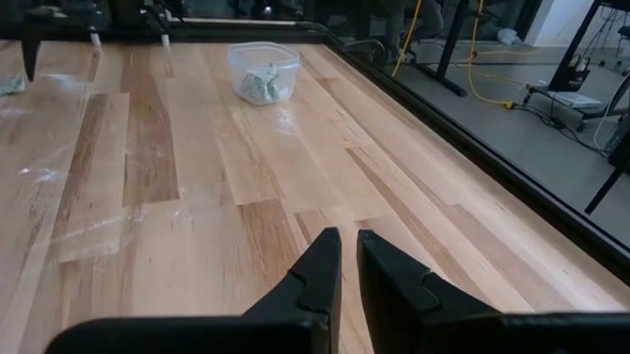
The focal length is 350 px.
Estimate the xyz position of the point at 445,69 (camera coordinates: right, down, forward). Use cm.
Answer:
(118.5, -97.1, 312.3)

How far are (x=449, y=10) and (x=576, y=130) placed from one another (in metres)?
1.587

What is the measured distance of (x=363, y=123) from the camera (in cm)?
45.5

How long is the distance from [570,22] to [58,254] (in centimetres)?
516.0

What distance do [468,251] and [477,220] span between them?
4.7cm

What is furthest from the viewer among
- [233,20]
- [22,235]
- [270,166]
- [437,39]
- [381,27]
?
[437,39]

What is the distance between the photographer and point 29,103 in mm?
397

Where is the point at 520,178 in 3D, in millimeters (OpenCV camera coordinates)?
(212, 2, 353)

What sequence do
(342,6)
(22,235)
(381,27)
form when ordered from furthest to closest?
(381,27), (342,6), (22,235)

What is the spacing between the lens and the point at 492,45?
13.193 ft

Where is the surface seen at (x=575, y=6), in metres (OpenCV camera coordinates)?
(2.912, -1.908, 3.830)

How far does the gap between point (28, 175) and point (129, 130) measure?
4.03 inches

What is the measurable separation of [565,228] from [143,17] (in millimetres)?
690

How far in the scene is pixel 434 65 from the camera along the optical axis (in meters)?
3.367

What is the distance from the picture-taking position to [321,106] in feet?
1.587

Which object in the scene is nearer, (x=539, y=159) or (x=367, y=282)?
(x=367, y=282)

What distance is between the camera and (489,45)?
4000 millimetres

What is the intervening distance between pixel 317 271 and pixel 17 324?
0.711 ft

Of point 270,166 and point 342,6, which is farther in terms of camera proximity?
point 342,6

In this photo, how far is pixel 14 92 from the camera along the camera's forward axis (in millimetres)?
412

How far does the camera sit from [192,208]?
29.0 centimetres

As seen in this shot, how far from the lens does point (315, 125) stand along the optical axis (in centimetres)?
43.4

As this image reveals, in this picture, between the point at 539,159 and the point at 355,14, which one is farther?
the point at 355,14
